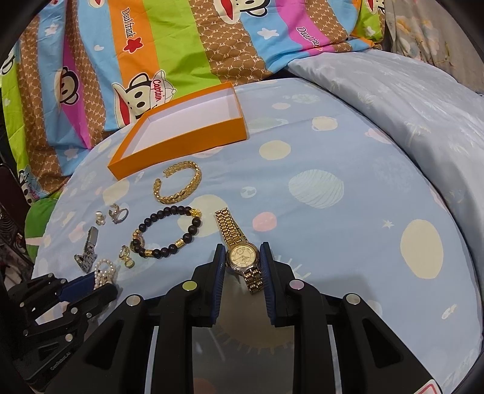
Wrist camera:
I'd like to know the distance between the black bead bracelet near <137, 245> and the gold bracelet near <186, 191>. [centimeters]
About 7.3 centimetres.
